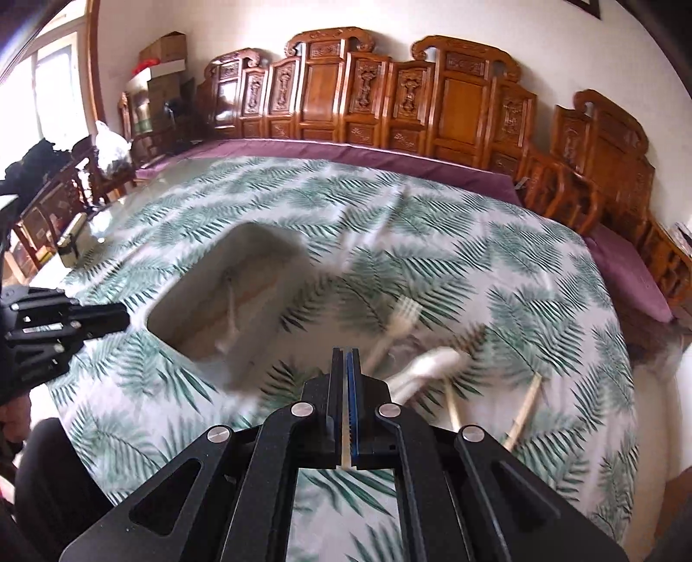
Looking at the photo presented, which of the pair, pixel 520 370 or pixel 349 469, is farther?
pixel 520 370

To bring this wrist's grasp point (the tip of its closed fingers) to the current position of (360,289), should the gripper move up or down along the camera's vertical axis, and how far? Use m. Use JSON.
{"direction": "up", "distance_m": 0.040}

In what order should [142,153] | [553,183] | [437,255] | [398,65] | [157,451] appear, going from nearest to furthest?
[157,451] → [437,255] → [553,183] → [398,65] → [142,153]

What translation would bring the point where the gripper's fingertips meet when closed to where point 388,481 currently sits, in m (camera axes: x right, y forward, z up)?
(0.037, 0.055, -0.126)

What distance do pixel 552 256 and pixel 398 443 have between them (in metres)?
0.537

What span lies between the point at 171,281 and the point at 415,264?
14.63 inches

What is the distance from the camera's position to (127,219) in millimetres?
509

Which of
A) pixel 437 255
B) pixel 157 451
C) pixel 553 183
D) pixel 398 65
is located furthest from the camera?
pixel 398 65

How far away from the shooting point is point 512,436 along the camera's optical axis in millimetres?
199

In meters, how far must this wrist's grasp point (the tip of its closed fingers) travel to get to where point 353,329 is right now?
0.168

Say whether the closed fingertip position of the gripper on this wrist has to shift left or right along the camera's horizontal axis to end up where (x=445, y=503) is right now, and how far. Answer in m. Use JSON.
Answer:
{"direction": "right", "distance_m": 0.022}

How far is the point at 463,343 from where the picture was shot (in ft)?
0.926

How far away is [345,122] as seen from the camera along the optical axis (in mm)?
1153

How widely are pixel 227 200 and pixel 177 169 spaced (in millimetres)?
457

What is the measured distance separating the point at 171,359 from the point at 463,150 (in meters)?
1.285

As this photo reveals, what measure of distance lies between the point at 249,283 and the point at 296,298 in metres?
0.071

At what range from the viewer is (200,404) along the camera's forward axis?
8.90 inches

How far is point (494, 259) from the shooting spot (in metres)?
0.390

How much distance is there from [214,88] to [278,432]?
2069 millimetres

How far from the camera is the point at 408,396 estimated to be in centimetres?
22.2

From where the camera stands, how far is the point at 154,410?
21.2cm

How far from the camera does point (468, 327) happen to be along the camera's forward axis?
11.71 inches

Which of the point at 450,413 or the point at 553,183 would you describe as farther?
the point at 553,183

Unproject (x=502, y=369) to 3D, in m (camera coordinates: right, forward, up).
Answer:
(0.180, 0.255, -0.088)

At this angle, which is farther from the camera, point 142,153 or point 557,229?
point 142,153

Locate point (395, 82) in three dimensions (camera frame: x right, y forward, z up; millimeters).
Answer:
(244, 956, 992)

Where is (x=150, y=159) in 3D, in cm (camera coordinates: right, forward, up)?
(-126.7, 123.4, 86.4)
